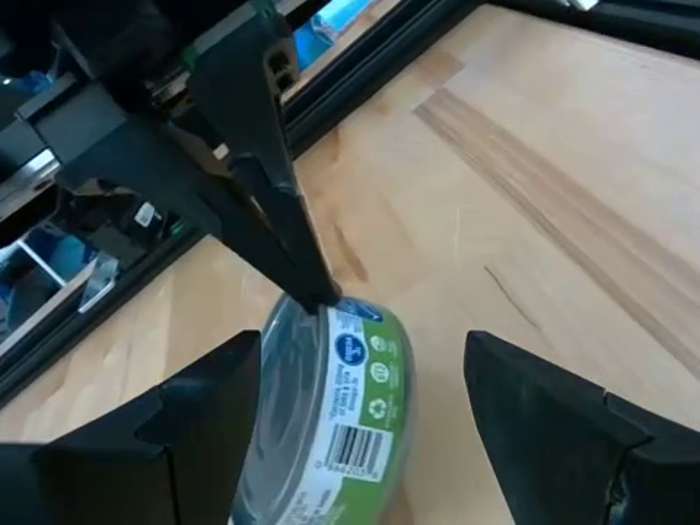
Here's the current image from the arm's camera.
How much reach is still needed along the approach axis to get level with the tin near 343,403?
1.2 centimetres
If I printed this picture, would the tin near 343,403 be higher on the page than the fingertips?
No
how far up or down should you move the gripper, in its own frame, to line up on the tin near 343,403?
Down: 2.4 centimetres
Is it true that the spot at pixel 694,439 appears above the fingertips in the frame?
No
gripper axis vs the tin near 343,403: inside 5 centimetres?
Yes
